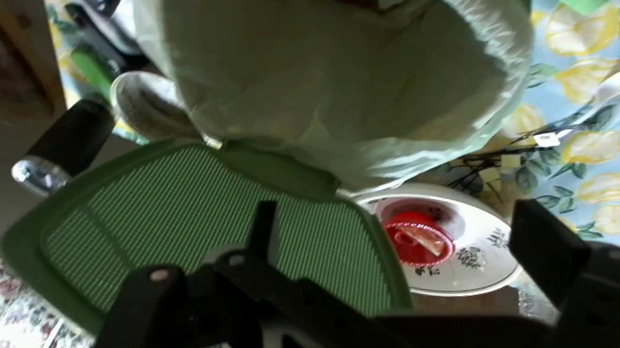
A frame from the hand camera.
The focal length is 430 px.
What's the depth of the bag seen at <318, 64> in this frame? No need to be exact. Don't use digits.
three hundred ninety-five millimetres
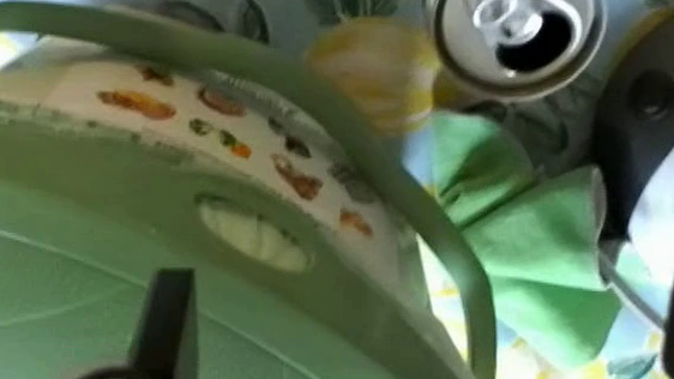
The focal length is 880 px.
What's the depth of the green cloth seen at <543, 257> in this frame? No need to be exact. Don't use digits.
four hundred fifty-one millimetres
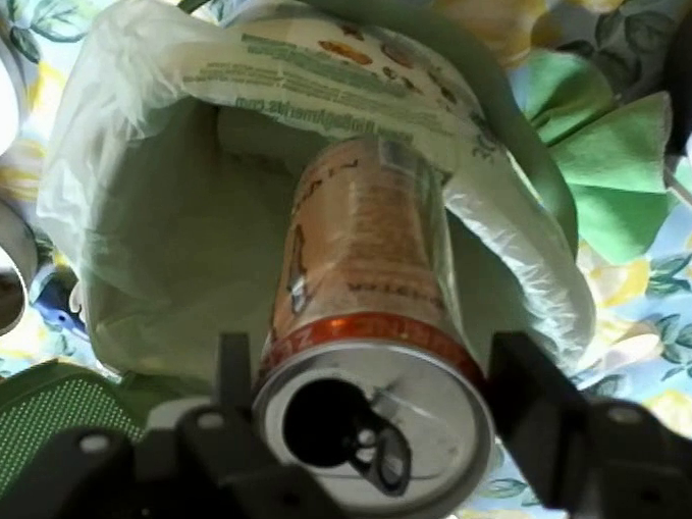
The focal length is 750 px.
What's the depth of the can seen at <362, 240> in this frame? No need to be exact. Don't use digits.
one hundred eighty-nine millimetres
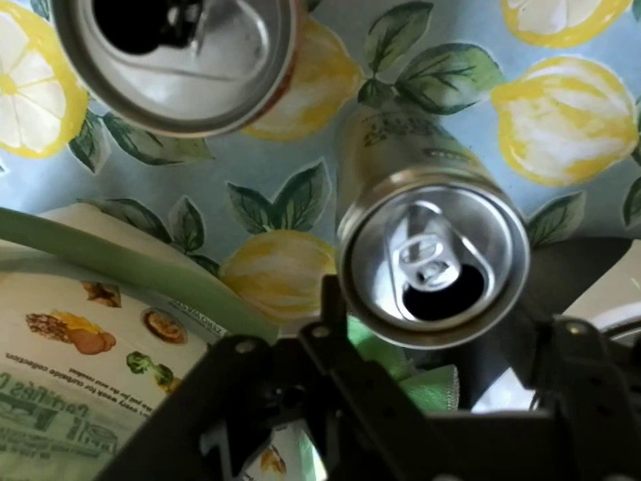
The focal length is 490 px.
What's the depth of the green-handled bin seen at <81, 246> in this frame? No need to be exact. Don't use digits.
two hundred eleven millimetres
